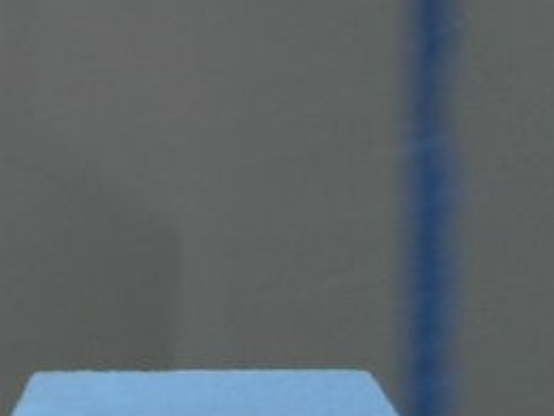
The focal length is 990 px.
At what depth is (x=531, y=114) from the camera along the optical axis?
0.766 feet

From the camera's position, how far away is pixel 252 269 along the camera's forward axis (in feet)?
0.75

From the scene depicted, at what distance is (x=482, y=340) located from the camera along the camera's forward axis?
0.24 meters

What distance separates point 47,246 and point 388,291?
79 mm

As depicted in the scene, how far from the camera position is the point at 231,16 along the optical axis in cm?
22.0

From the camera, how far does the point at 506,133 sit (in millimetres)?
233

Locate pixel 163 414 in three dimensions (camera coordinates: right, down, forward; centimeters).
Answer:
(-1.8, 3.1, 15.4)

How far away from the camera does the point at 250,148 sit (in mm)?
226

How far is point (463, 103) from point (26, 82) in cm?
9.9

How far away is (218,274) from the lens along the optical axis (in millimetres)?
229

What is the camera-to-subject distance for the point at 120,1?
0.22m

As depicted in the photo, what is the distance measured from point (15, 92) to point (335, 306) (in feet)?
0.29

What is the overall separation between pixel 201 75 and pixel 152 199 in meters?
0.03

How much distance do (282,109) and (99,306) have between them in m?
0.06

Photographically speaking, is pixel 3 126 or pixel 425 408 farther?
pixel 425 408

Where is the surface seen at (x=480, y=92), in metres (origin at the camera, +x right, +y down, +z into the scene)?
(0.046, -0.026, 0.231)

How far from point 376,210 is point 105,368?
72mm

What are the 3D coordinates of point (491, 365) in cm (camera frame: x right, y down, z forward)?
(4.8, 3.6, 24.2)

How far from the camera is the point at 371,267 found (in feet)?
0.77
